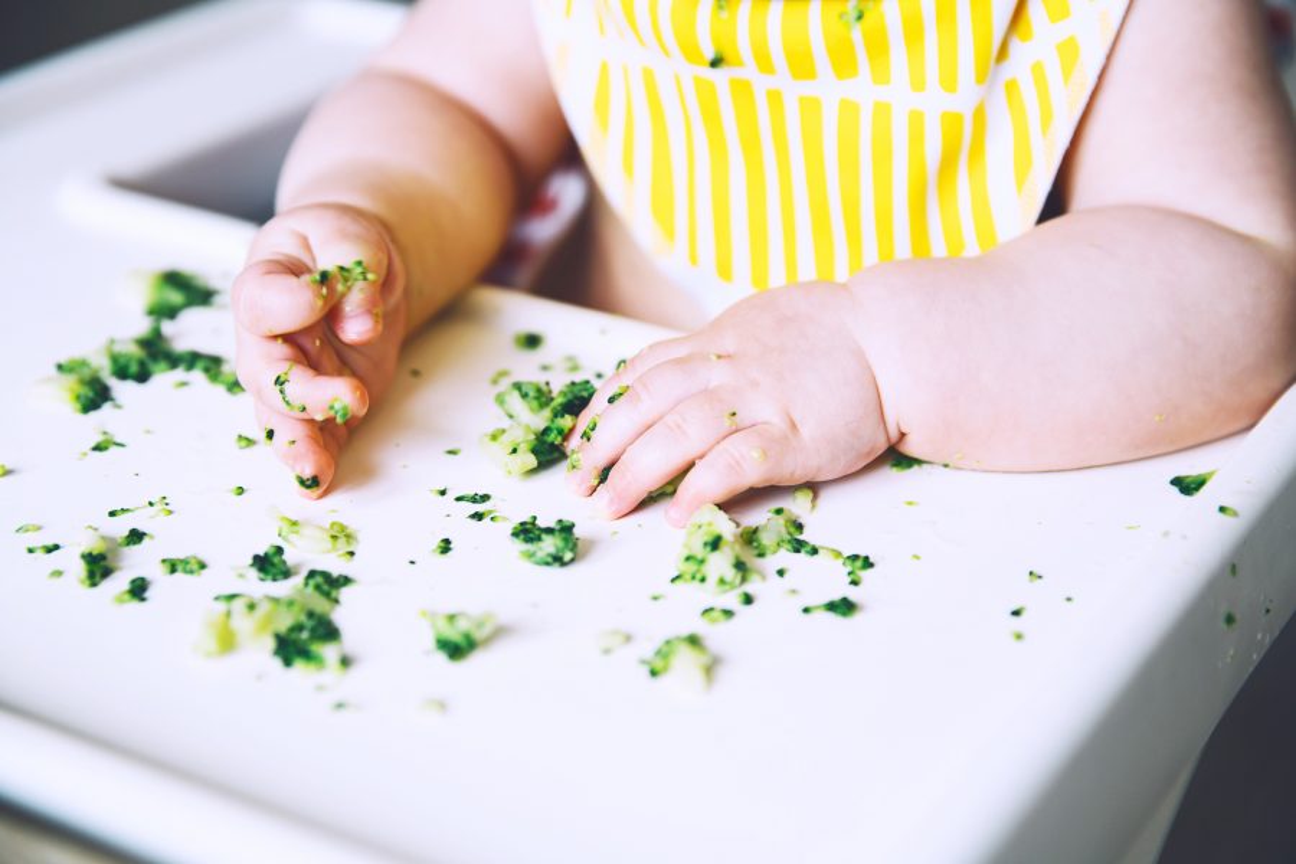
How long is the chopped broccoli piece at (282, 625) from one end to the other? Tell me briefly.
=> Around 1.5 inches long.
